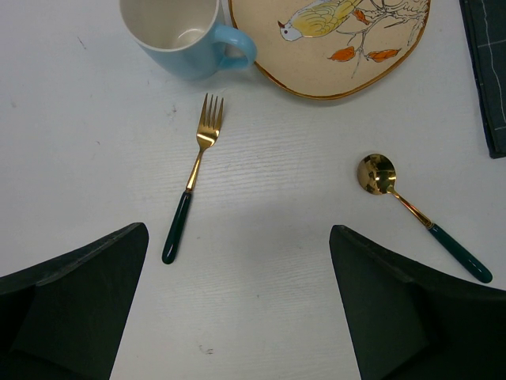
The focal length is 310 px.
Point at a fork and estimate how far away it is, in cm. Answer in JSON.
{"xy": [209, 124], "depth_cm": 33.8}
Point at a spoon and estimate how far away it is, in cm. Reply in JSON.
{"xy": [376, 176], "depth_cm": 31.7}
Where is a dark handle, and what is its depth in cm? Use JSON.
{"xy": [459, 252], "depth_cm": 32.2}
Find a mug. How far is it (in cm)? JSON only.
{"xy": [183, 33], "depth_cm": 33.7}
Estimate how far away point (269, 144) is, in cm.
33.7
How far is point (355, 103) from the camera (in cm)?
33.1
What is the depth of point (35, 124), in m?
0.352
